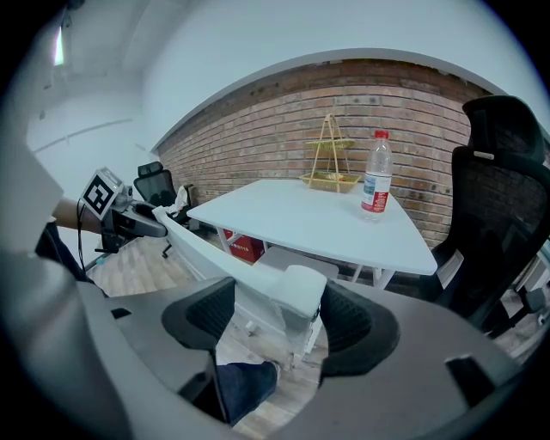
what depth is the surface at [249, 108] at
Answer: 29.8 inches.
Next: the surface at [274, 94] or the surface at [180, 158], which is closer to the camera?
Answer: The surface at [274, 94].
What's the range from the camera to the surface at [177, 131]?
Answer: 49.5 inches.
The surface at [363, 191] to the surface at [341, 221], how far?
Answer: 3.8 inches.
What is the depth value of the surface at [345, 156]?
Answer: 25.0 inches.
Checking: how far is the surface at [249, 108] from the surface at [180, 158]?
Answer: 50.3 inches.
